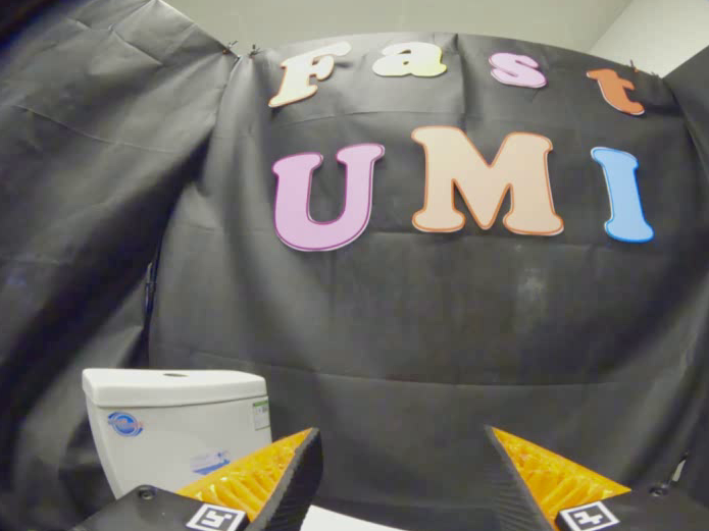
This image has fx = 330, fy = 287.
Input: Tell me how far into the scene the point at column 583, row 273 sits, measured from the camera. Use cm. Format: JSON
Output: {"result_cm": 60.0}
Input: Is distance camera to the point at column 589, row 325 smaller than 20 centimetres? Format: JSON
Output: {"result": false}
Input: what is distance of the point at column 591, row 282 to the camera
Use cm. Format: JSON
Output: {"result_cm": 59.2}
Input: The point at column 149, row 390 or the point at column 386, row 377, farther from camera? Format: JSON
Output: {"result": "point at column 386, row 377"}
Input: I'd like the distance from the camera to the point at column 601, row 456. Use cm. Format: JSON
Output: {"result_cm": 48.3}
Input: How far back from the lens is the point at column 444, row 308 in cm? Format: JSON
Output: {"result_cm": 66.3}
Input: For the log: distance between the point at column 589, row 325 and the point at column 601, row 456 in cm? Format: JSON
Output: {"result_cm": 37.2}
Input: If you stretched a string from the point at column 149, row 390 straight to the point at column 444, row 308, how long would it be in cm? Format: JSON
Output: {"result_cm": 57.8}
